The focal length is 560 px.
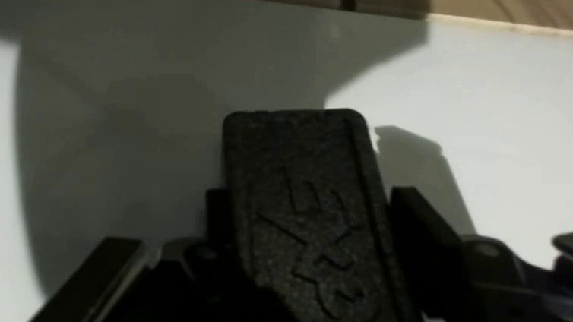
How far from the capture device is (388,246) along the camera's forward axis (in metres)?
0.160

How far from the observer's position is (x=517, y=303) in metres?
0.104

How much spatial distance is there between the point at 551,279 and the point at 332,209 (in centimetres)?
5.9

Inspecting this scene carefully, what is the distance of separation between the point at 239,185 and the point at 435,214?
0.180 ft

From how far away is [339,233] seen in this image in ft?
0.532

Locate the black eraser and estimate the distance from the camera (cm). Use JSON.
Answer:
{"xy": [316, 241], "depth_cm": 15.9}

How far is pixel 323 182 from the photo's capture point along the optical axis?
0.173 metres

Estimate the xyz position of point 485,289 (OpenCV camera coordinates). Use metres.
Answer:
(0.036, 0.024, 0.108)

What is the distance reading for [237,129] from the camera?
7.07 inches

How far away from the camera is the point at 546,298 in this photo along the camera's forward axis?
122 millimetres

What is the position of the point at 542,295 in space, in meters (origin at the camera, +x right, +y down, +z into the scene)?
(0.048, 0.025, 0.112)

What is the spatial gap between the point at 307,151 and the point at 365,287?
0.048 m

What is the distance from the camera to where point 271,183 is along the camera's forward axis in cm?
16.9

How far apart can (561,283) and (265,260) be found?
6.9cm

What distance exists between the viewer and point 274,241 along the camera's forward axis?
0.515 ft
